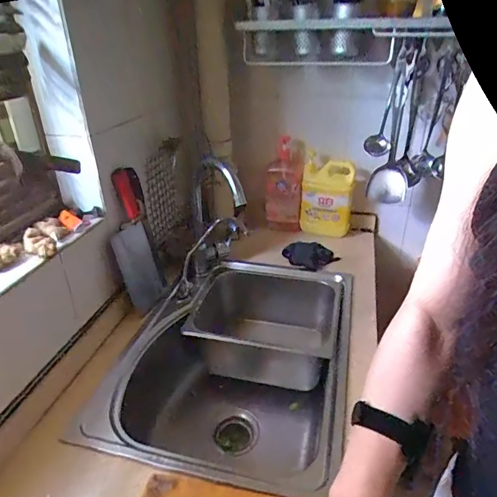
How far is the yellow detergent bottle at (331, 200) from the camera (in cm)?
113.0
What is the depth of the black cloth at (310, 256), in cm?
107.7
